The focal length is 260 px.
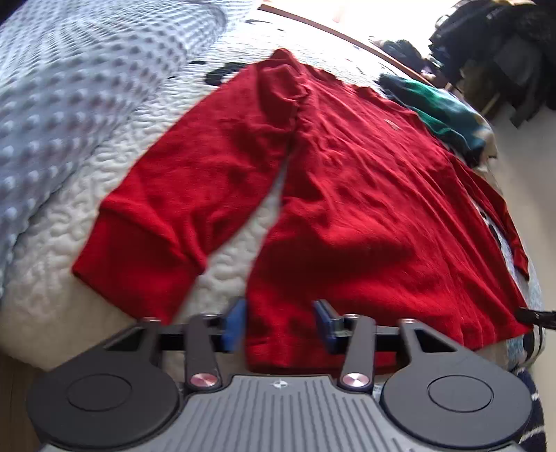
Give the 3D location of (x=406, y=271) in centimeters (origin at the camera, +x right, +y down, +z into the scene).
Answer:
(10.5, 2.5, 19.8)

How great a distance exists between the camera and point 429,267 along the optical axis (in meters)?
0.211

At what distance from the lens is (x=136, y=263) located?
0.441ft

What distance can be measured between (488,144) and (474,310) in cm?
59.6

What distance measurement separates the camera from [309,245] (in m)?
0.174

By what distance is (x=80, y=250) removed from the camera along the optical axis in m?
0.134

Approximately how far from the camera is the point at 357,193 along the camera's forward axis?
23.7 centimetres

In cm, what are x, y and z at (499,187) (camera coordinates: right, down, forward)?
(60.7, -15.1, 51.4)

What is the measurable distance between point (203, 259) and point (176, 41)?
0.839 ft

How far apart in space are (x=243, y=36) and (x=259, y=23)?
275mm

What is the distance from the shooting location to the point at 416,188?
0.300 meters

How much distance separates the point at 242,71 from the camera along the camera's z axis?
1.000ft

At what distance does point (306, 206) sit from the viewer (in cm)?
19.6

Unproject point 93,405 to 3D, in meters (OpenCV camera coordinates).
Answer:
(-0.045, 0.039, 0.040)

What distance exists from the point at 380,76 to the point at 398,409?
803 mm

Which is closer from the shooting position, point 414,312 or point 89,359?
point 89,359

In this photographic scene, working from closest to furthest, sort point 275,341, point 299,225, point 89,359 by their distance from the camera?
point 89,359
point 275,341
point 299,225

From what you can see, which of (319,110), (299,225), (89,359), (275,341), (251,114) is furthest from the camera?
(319,110)

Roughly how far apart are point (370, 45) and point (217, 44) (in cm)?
164.3

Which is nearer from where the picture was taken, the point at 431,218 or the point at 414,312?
the point at 414,312

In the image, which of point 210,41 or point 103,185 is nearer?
point 103,185

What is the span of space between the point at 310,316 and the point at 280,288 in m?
0.026

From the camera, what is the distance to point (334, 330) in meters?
0.098
